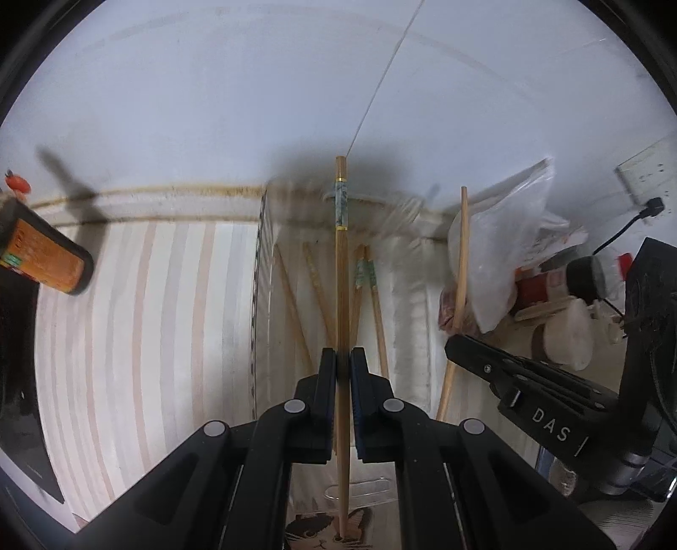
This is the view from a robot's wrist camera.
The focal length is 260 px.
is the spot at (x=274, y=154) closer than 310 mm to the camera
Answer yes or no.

yes

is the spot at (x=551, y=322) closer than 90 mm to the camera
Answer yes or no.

no

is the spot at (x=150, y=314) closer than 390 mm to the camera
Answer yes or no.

yes

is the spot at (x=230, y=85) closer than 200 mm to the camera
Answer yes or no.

yes

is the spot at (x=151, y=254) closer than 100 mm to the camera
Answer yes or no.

no

